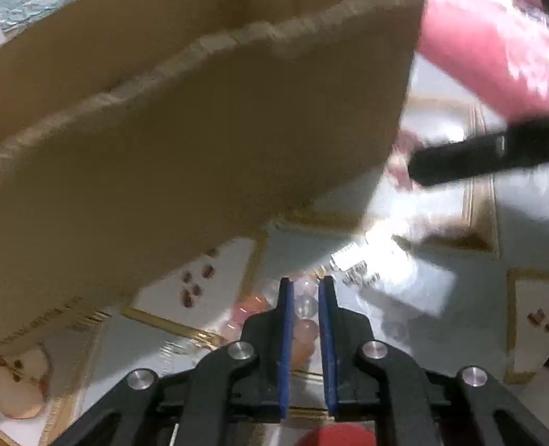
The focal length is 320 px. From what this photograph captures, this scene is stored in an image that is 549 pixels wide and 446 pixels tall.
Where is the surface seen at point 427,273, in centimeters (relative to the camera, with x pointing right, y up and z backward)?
(7.9, -2.7, -15.3)

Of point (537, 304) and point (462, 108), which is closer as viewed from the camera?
point (537, 304)

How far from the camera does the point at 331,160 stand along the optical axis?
0.16m

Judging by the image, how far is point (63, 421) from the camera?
12.3 cm

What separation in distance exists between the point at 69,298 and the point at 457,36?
387 mm

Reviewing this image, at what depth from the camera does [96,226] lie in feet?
0.37

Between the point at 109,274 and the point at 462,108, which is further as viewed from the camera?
the point at 462,108

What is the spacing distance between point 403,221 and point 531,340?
4.06 inches

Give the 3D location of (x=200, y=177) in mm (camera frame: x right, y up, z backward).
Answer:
(-29, 18, -123)

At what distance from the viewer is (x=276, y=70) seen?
10.1 centimetres

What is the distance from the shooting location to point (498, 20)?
0.25 metres

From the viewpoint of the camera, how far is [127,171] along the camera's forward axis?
0.333 ft

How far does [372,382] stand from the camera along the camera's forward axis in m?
0.07

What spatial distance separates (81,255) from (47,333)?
0.08m

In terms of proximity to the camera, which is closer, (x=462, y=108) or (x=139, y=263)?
(x=139, y=263)

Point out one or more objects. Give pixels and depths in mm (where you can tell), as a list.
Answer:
- pale pink bead bracelet (307, 315)
- open brown cardboard box (175, 132): 100 mm
- pink quilt (500, 37): 232 mm

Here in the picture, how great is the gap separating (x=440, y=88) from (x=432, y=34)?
0.336ft

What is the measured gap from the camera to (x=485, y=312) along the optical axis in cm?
13.6
